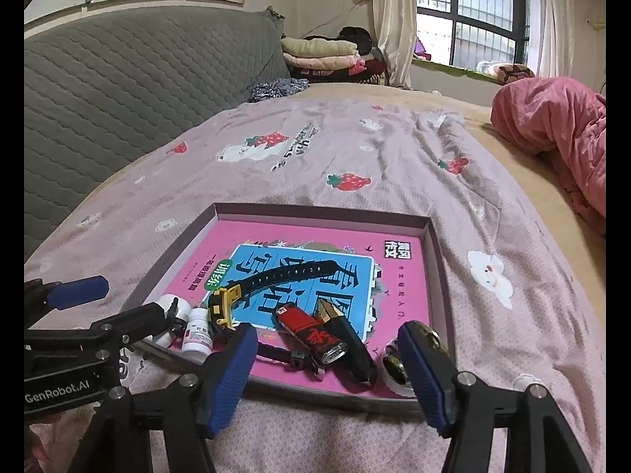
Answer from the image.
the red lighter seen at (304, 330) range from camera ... 0.193 m
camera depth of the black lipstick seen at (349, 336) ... 0.187 m
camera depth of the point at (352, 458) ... 0.130 m
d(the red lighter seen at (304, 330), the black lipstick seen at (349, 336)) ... 0.035 m
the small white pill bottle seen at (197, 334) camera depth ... 0.188 m
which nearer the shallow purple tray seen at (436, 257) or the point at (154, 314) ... the point at (154, 314)
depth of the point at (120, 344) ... 0.096 m
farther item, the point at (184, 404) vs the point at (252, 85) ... the point at (252, 85)
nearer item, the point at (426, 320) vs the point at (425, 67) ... the point at (426, 320)
